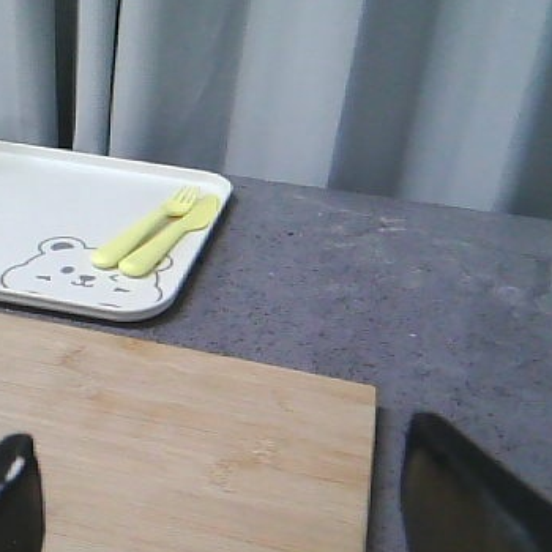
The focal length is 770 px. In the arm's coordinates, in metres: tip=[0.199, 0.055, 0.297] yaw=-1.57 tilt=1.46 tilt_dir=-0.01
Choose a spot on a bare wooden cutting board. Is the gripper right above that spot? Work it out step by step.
Bare wooden cutting board: at (123, 461)
Where the gripper would land: below the picture
Offset right in the picture ~ -0.041 m
Offset up in the picture ~ 0.200 m
Picture right, in the arm's axes = (cos(yaw), sin(yaw)) = (cos(-1.57), sin(-1.57)) = (0.001, -1.000)
Picture up, in the arm's axes = (-sin(yaw), cos(yaw)) = (1.000, 0.001)
Move = offset right * picture right + offset up * picture up = -0.041 * (0.001, -1.000) + 0.200 * (1.000, 0.001) = (0.200, 0.041) m
New position = tip + move = (0.199, 0.055) + (0.200, 0.041) = (0.399, 0.096) m
Length of the move = sqrt(0.200**2 + 0.041**2) = 0.204 m
Lined up (within 0.02 m)? 0.204 >= 0.02, so no
